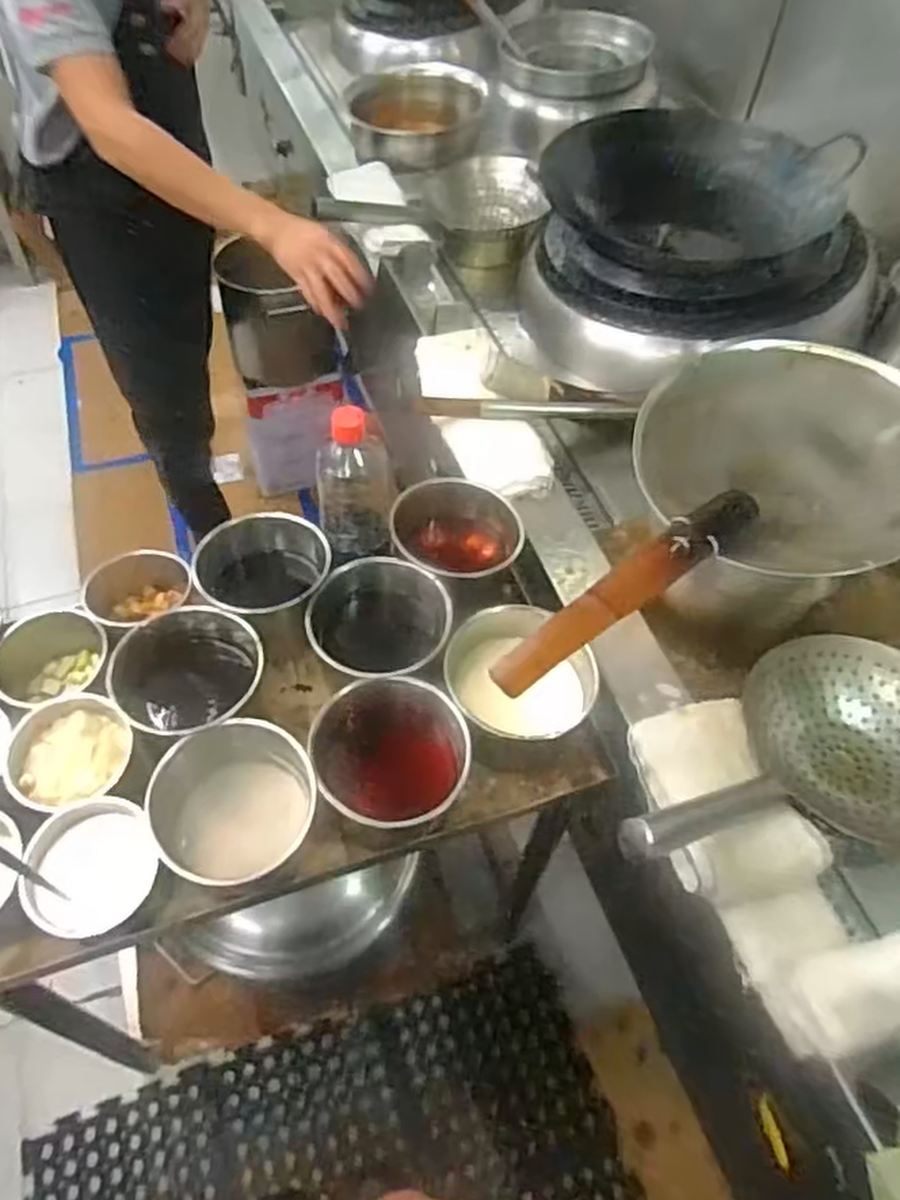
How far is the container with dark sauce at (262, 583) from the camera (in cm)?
92.0
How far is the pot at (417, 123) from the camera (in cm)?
149.6
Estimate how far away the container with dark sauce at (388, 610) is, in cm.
87.3
